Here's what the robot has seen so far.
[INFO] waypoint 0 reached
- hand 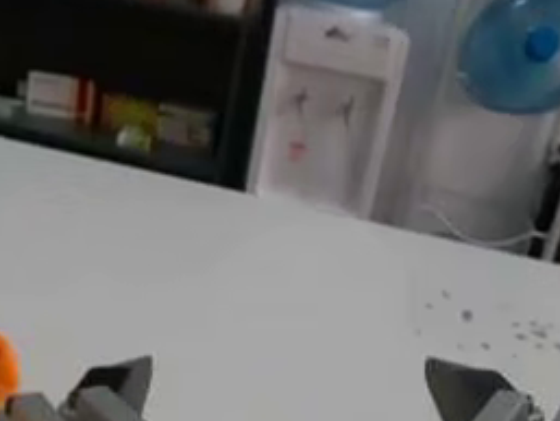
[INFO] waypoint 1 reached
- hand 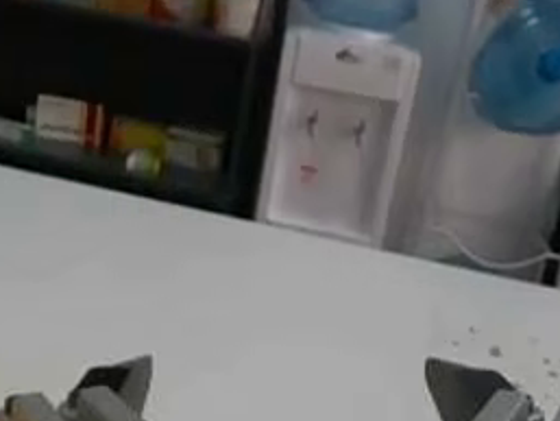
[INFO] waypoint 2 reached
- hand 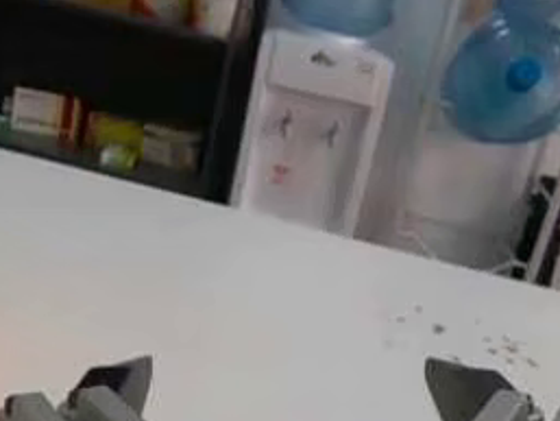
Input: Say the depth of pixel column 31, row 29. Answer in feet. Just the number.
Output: 6.5
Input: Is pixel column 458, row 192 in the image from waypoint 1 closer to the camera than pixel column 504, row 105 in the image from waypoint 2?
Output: nope
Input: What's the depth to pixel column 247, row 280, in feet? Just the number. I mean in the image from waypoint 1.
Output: 1.9
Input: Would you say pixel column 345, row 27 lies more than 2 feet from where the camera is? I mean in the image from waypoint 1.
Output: yep
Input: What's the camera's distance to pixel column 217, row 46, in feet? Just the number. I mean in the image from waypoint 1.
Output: 6.2
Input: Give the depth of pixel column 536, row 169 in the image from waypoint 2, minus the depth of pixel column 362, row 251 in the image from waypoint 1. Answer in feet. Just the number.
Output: 4.1
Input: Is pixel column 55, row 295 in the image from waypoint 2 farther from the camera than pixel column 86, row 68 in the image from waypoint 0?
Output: nope
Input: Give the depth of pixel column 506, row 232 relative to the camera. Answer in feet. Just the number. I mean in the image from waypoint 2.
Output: 6.5
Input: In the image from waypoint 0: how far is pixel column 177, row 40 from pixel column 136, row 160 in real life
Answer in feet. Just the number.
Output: 1.3
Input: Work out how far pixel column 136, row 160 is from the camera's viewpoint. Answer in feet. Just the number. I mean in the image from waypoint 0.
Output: 5.8
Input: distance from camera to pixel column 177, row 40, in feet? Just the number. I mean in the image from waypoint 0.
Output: 6.4
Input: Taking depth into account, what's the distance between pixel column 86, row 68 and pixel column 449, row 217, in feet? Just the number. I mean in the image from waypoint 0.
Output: 3.6
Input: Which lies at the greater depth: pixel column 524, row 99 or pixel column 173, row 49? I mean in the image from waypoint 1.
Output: pixel column 173, row 49
